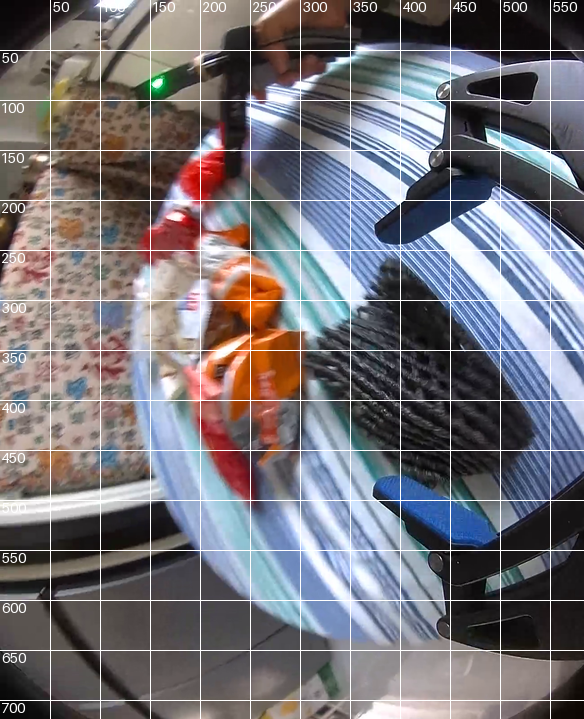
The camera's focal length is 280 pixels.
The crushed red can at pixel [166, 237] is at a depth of 248 mm.
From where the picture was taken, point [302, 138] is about 178 mm away.
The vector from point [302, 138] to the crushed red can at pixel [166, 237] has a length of 169 mm.
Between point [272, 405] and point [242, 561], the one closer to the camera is point [272, 405].
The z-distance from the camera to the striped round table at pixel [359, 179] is 145 mm.
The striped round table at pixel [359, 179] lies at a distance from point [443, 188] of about 110 mm.
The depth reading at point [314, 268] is 168 mm.
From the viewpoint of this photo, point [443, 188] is 58 mm away.
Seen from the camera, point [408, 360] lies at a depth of 116 mm.
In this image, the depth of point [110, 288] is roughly 548 mm.
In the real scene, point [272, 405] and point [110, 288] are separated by 622 mm, point to point.
